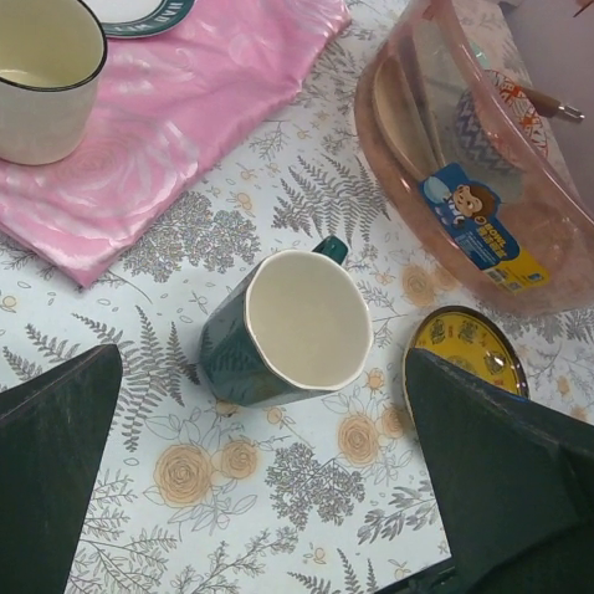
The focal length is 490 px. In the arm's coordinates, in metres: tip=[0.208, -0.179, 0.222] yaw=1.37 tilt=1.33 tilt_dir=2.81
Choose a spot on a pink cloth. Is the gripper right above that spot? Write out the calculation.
Pink cloth: at (183, 93)
Going straight down, the gripper lands at: (115, 441)
Offset right in the image ≈ 0.014 m
Offset up in the image ≈ 0.286 m
Image right, in the arm's axes = (cos(yaw), sin(yaw)) = (cos(1.37), sin(1.37)) = (0.199, 0.980)
Image up, in the arm's axes = (-sin(yaw), cos(yaw)) = (-0.980, 0.199)
Move = offset right * image right + offset up * image up = 0.014 * (0.199, 0.980) + 0.286 * (-0.980, 0.199) = (-0.277, 0.071) m
Goal = tip + move = (0.208, -0.179) + (-0.277, 0.071) = (-0.069, -0.108) m
Distance to move = sqrt((-0.277)^2 + 0.071^2) = 0.286 m
Lined up (within 0.02 m)? 0.286 >= 0.02, so no
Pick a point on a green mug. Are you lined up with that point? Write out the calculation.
Green mug: at (288, 338)
Going straight down, the gripper lands at: (115, 441)
Offset right in the image ≈ 0.065 m
Offset up in the image ≈ 0.047 m
Image right, in the arm's axes = (cos(yaw), sin(yaw)) = (cos(1.37), sin(1.37)) = (0.199, 0.980)
Image up, in the arm's axes = (-sin(yaw), cos(yaw)) = (-0.980, 0.199)
Move = offset right * image right + offset up * image up = 0.065 * (0.199, 0.980) + 0.047 * (-0.980, 0.199) = (-0.033, 0.073) m
Goal = tip + move = (0.208, -0.179) + (-0.033, 0.073) = (0.175, -0.106) m
Distance to move = sqrt((-0.033)^2 + 0.073^2) = 0.080 m
Lined up (within 0.02 m)? 0.080 >= 0.02, so no
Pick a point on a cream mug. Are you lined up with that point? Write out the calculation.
Cream mug: at (25, 56)
Going straight down, the gripper lands at: (115, 441)
Offset right in the image ≈ -0.103 m
Offset up in the image ≈ 0.246 m
Image right, in the arm's axes = (cos(yaw), sin(yaw)) = (cos(1.37), sin(1.37)) = (0.199, 0.980)
Image up, in the arm's axes = (-sin(yaw), cos(yaw)) = (-0.980, 0.199)
Move = offset right * image right + offset up * image up = -0.103 * (0.199, 0.980) + 0.246 * (-0.980, 0.199) = (-0.262, -0.052) m
Goal = tip + move = (0.208, -0.179) + (-0.262, -0.052) = (-0.054, -0.231) m
Distance to move = sqrt((-0.262)^2 + (-0.052)^2) = 0.267 m
Lined up (within 0.02 m)? 0.267 >= 0.02, so no
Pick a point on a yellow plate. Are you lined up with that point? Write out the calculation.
Yellow plate: at (454, 332)
Going straight down, the gripper lands at: (115, 441)
Offset right in the image ≈ 0.297 m
Offset up in the image ≈ 0.119 m
Image right, in the arm's axes = (cos(yaw), sin(yaw)) = (cos(1.37), sin(1.37)) = (0.199, 0.980)
Image up, in the arm's axes = (-sin(yaw), cos(yaw)) = (-0.980, 0.199)
Move = offset right * image right + offset up * image up = 0.297 * (0.199, 0.980) + 0.119 * (-0.980, 0.199) = (-0.058, 0.315) m
Goal = tip + move = (0.208, -0.179) + (-0.058, 0.315) = (0.150, 0.136) m
Distance to move = sqrt((-0.058)^2 + 0.315^2) = 0.320 m
Lined up (within 0.02 m)? 0.320 >= 0.02, so no
